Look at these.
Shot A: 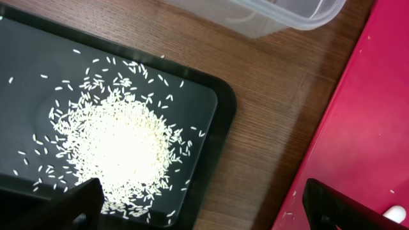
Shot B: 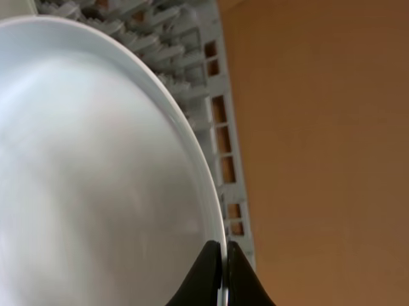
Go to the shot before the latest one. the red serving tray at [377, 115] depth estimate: 235 mm
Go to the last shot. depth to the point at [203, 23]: 458 mm
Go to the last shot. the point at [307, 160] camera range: 425 mm
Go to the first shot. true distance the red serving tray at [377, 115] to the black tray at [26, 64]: 369 mm
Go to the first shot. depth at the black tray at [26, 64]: 190 mm
